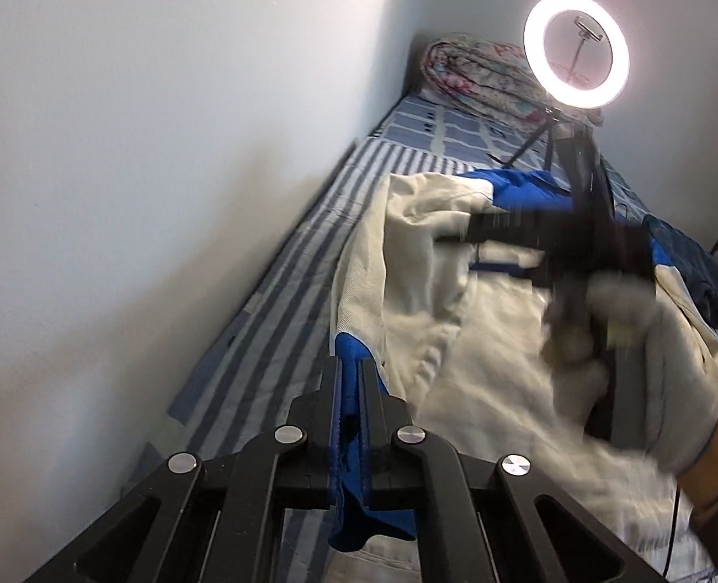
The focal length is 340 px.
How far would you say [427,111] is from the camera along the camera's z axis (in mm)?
1019

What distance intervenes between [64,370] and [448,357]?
10.78 inches

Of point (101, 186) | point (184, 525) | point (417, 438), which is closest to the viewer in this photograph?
point (184, 525)

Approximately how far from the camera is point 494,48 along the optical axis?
953 millimetres

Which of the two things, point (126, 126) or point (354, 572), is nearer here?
point (126, 126)

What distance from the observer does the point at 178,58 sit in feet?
0.423

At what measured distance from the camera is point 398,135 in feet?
2.476

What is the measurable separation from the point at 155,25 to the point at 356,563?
32.8 centimetres

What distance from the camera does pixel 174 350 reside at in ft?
0.723

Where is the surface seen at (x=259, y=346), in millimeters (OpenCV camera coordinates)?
(-82, 46, 273)

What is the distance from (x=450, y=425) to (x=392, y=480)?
191mm

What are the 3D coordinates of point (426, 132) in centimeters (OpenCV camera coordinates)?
(18.3, -42.0, 82.4)

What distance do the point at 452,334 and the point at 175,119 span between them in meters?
0.268

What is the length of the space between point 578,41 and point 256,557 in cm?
90.0

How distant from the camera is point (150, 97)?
0.410 ft

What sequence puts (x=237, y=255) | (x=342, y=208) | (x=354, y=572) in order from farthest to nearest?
(x=342, y=208) → (x=237, y=255) → (x=354, y=572)

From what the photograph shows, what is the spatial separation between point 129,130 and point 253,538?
16.8cm

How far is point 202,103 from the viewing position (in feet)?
0.549

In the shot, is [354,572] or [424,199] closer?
[354,572]

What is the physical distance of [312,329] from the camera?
296 millimetres

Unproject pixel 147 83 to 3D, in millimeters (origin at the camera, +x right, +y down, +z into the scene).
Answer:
(-101, -100, 118)

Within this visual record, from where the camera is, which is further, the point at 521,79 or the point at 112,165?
the point at 521,79

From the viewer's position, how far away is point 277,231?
1.200 ft
